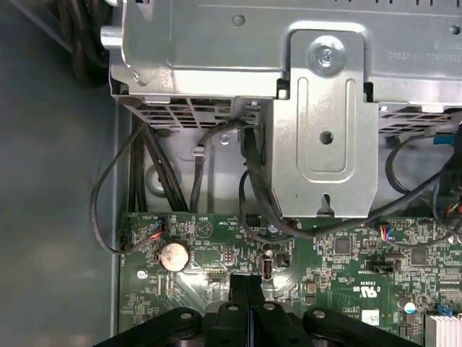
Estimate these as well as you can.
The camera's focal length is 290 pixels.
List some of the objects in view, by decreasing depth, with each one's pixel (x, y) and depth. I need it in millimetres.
black cable: [133, 168], 219 mm
silver metal bracket: [198, 151], 218 mm
black cable: [141, 201], 218 mm
black cable: [170, 194], 216 mm
black cable: [171, 176], 215 mm
green circuit board: [352, 272], 210 mm
black cable: [247, 228], 206 mm
black cable: [439, 222], 202 mm
black cable: [391, 178], 199 mm
black cable: [237, 123], 175 mm
black cable: [256, 175], 138 mm
silver metal bracket: [322, 140], 129 mm
silver metal drive cage: [323, 78], 128 mm

